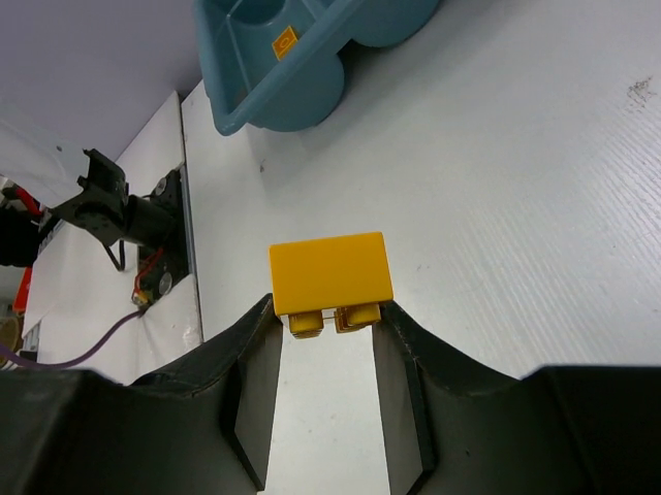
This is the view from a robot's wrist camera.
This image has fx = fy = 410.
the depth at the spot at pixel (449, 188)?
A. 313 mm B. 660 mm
A
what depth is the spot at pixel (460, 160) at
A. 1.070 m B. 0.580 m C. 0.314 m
C
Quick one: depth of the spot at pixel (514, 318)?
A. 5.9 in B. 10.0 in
B
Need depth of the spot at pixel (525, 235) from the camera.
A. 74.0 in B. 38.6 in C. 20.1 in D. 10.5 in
D
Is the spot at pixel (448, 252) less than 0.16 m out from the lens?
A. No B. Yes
A
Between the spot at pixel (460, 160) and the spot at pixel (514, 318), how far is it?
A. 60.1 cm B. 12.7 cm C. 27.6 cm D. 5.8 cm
B
